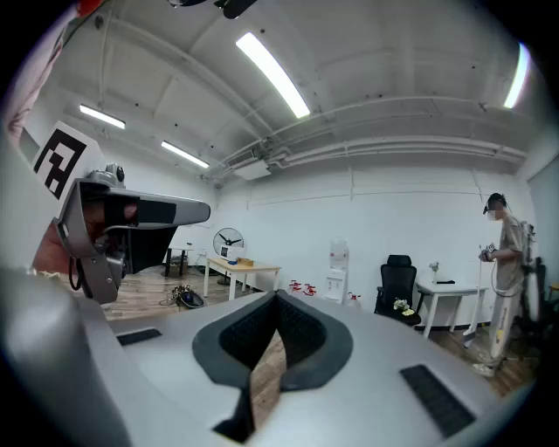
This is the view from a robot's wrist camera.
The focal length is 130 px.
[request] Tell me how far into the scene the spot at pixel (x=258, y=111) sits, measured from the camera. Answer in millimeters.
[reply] 2031mm
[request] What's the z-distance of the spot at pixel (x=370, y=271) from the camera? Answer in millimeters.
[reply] 1751mm
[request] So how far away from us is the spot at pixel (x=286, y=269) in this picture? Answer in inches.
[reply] 99.2in
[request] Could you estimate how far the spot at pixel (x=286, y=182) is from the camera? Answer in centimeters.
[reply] 300.3cm
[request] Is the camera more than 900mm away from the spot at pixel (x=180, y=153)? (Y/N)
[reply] Y
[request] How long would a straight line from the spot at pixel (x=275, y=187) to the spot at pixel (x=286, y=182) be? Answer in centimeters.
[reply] 32.3cm
